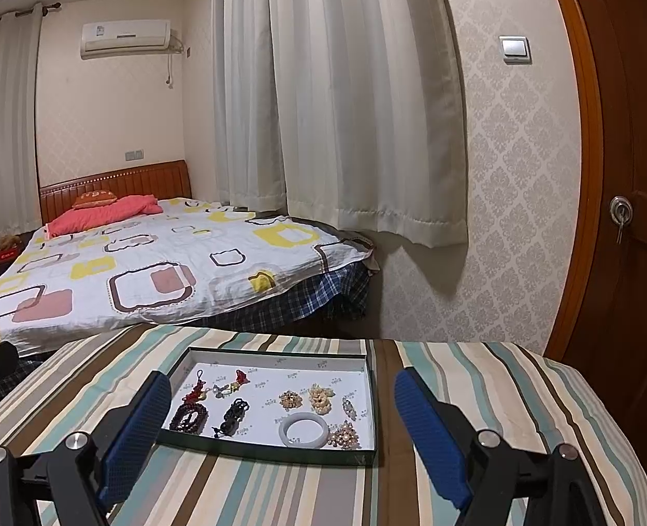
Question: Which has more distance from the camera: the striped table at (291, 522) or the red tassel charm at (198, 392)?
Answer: The red tassel charm.

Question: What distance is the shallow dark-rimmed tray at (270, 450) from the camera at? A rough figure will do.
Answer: 34 cm.

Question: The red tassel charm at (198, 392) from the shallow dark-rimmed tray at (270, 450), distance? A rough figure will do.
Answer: 19 cm.

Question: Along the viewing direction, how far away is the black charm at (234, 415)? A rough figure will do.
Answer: 42 cm.

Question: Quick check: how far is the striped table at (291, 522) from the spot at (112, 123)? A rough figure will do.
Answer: 304 cm.

